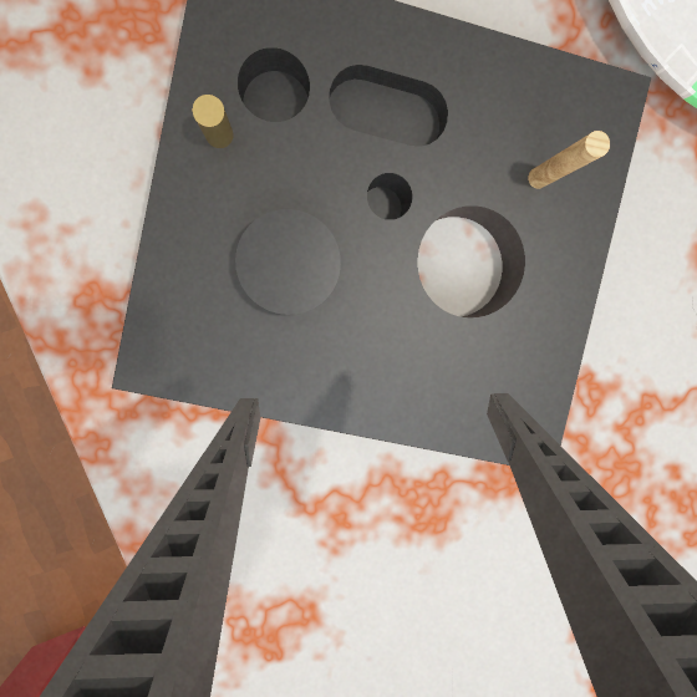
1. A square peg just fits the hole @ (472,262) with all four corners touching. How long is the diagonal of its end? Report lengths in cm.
5.4
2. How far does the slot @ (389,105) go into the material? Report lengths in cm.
1.4
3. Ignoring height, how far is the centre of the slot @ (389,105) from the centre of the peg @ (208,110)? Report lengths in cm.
7.9
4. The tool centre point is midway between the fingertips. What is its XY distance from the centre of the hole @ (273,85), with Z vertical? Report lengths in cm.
13.1
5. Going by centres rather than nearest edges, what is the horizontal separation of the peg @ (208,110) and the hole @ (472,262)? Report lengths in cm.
13.1
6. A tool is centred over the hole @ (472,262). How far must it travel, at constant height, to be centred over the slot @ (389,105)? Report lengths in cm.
8.2
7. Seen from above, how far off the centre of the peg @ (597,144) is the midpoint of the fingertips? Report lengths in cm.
13.1
